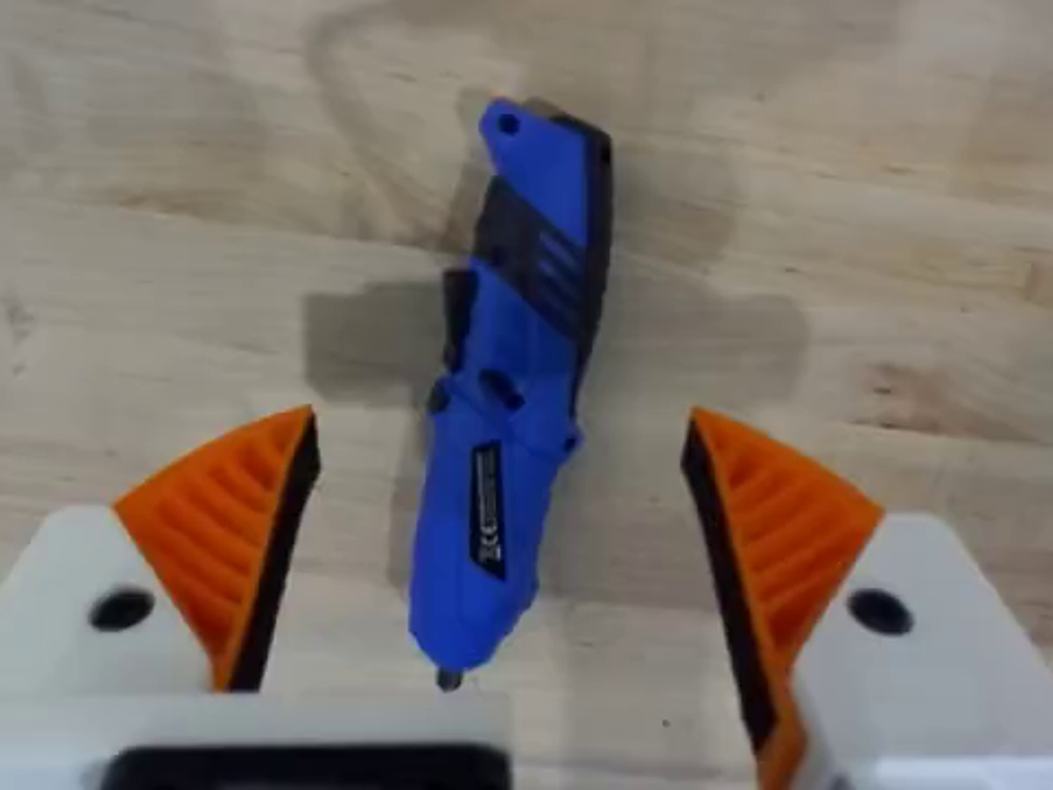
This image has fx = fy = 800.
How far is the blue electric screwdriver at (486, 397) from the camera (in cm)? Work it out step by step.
True span ~ 5.0 cm
Edges: (432, 388), (575, 412)
Apparent span = sqrt((575 - 432)**2 + (412 - 388)**2) = 145 px
Depth = focal length * true span / apparent span = 800 * 5.0 / 145 = 27.6 cm
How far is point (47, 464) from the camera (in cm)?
30.8
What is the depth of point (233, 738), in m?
0.110
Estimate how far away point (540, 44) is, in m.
0.272
